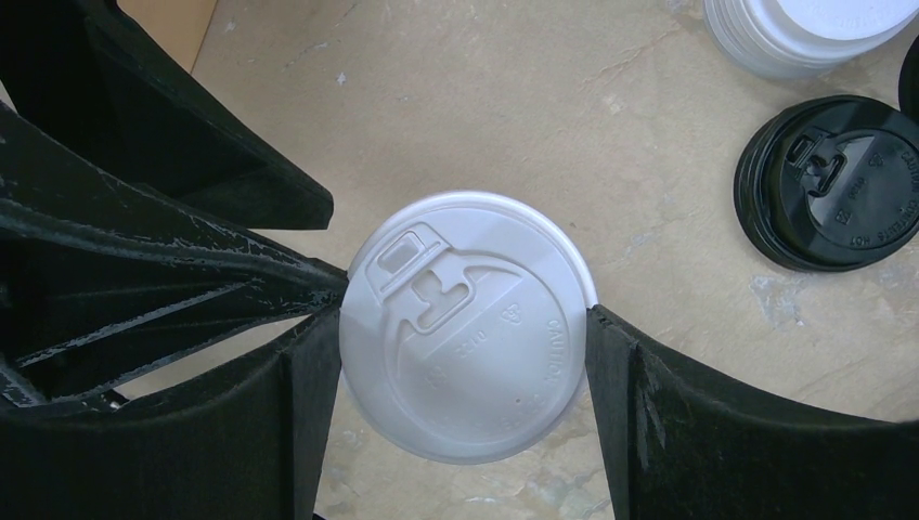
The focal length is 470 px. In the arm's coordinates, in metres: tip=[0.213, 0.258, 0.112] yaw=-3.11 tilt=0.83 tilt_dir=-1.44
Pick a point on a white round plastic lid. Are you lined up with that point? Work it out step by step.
White round plastic lid: at (470, 295)
Spot straight below the gripper: (463, 315)
Gap right in the picture ≈ 0.003 m
Gap up in the picture ≈ 0.008 m
Picture right, in the arm's axes = (cos(yaw), sin(yaw)) = (cos(-3.11), sin(-3.11)) = (-1.000, -0.032)
Picture up, in the arm's axes = (-sin(yaw), cos(yaw)) = (0.032, -1.000)
Move = gap right × picture right + gap up × picture up = 0.003 × (-1.000, -0.032) + 0.008 × (0.032, -1.000) = (-0.003, -0.008) m
Target = tip + move = (0.213, 0.258) + (-0.003, -0.008) = (0.210, 0.250) m
Distance to move = √((-0.003)² + (-0.008)²) = 0.009 m
Lined up (within 0.02 m)? 0.009 < 0.02, so yes
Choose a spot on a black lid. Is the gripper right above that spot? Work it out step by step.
Black lid: at (828, 167)
Spot straight below the gripper: (463, 315)
Gap right in the picture ≈ 0.169 m
Gap up in the picture ≈ 0.060 m
Picture right, in the arm's axes = (cos(yaw), sin(yaw)) = (cos(-3.11), sin(-3.11)) = (-1.000, -0.032)
Picture up, in the arm's axes = (-sin(yaw), cos(yaw)) = (0.032, -1.000)
Move = gap right × picture right + gap up × picture up = 0.169 × (-1.000, -0.032) + 0.060 × (0.032, -1.000) = (-0.167, -0.065) m
Target = tip + move = (0.213, 0.258) + (-0.167, -0.065) = (0.046, 0.193) m
Distance to move = √((-0.167)² + (-0.065)²) = 0.179 m
Lined up (within 0.02 m)? 0.179 ≥ 0.02, so no
